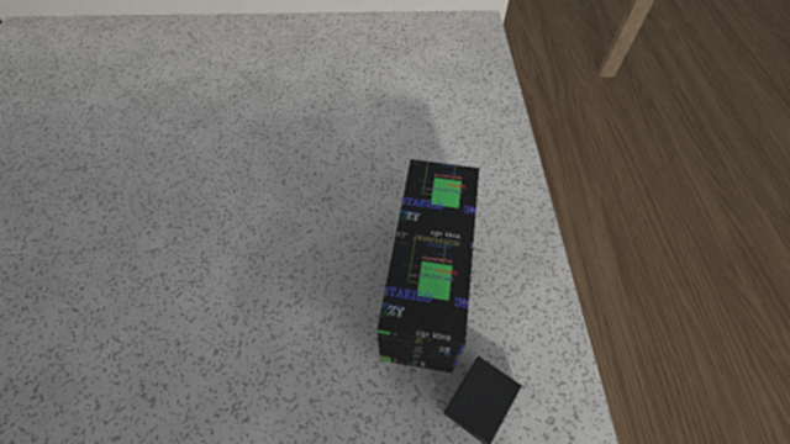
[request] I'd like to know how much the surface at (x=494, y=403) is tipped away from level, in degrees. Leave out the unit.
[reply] 0
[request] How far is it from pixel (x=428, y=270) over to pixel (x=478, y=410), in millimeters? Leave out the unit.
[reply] 111
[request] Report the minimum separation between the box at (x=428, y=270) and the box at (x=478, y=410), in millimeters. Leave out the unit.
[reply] 10
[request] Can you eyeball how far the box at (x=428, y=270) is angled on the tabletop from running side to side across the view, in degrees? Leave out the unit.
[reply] 80
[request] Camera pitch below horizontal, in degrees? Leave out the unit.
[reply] 57
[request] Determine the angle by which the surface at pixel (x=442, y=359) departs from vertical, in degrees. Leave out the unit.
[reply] 0
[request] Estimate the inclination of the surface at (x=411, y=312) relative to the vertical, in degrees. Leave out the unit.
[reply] 90
